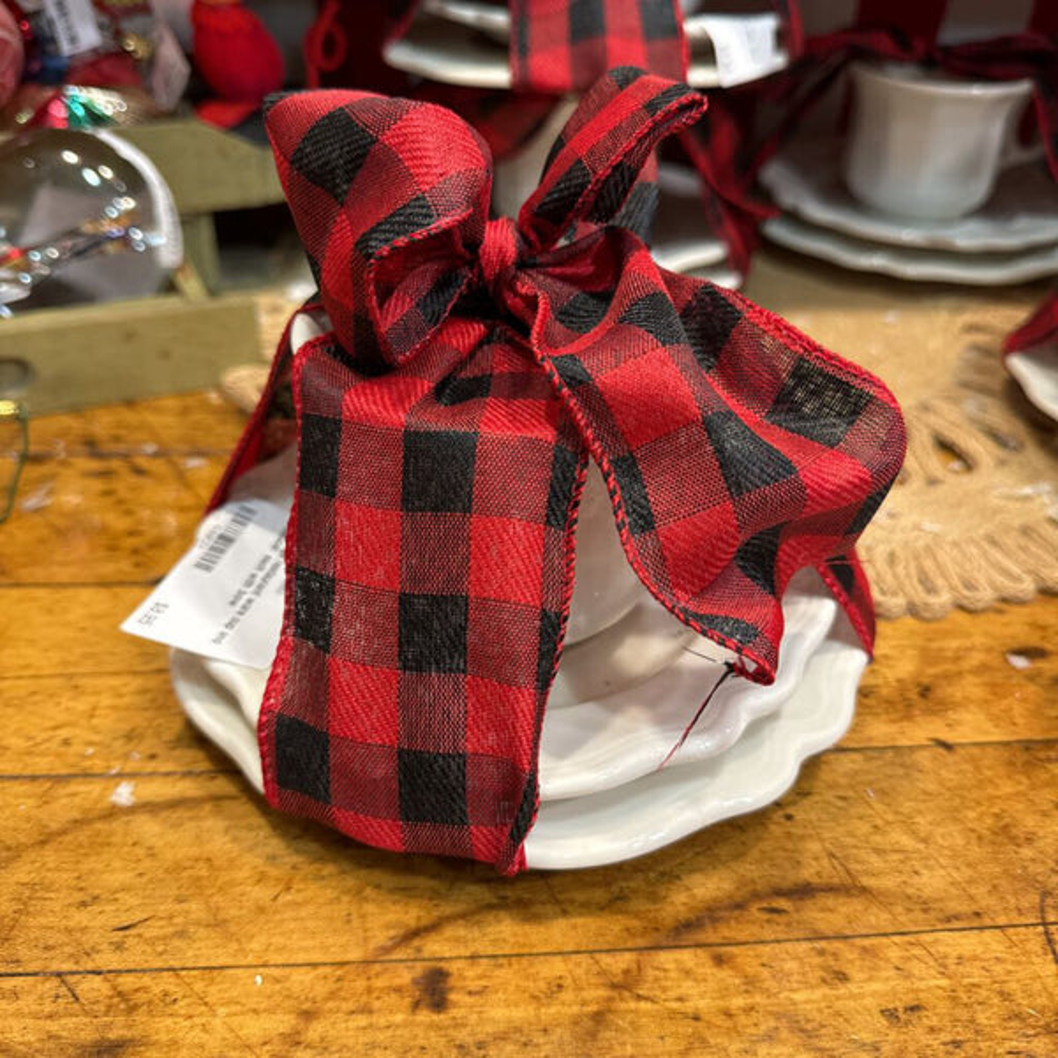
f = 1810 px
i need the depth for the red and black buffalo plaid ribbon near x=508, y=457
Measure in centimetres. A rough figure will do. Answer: The camera is 44 centimetres from the red and black buffalo plaid ribbon near x=508, y=457.
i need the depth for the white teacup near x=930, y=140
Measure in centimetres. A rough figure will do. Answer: The camera is 72 centimetres from the white teacup near x=930, y=140.
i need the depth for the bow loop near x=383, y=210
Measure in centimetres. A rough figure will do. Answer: The camera is 43 centimetres from the bow loop near x=383, y=210.
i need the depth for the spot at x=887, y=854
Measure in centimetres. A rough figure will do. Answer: The camera is 49 centimetres from the spot at x=887, y=854.
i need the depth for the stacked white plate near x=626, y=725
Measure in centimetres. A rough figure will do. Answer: The camera is 47 centimetres from the stacked white plate near x=626, y=725.
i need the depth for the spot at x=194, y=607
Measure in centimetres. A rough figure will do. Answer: The camera is 50 centimetres from the spot at x=194, y=607.
